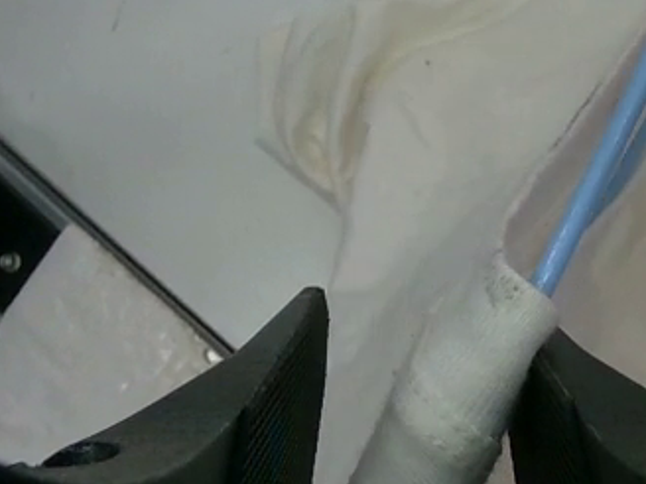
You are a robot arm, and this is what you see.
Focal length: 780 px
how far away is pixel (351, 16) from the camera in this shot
Around 443 millimeters

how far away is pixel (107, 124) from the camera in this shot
Around 569 millimeters

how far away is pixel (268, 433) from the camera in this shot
Around 94 millimeters

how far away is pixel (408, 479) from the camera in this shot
Around 114 millimeters

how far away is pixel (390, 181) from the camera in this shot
Around 460 millimeters

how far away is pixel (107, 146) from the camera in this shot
Around 565 millimeters

